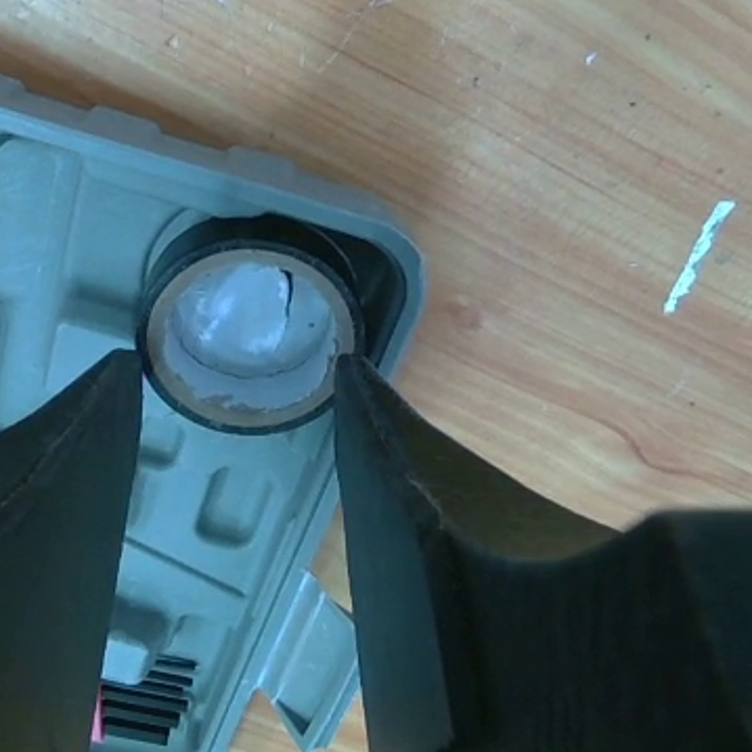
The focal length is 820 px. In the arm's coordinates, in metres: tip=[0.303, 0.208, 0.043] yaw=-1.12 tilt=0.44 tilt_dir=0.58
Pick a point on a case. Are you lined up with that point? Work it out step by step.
Case: pixel (70, 197)
Going straight down, the gripper lands at: (241, 341)
Offset right in the picture ≈ -0.034 m
Offset up in the picture ≈ 0.025 m
Picture right, in the arm's axes = (cos(yaw), sin(yaw)) = (cos(-1.12), sin(-1.12)) = (0.436, -0.900)
Picture up, in the arm's axes = (-sin(yaw), cos(yaw)) = (0.900, 0.436)
Move = offset right * picture right + offset up * picture up = -0.034 * (0.436, -0.900) + 0.025 * (0.900, 0.436) = (0.008, 0.042) m
New position = tip + move = (0.303, 0.208) + (0.008, 0.042) = (0.311, 0.250) m
Distance to move = sqrt(0.008^2 + 0.042^2) = 0.043 m
Lined up (within 0.02 m)? 0.043 >= 0.02, so no
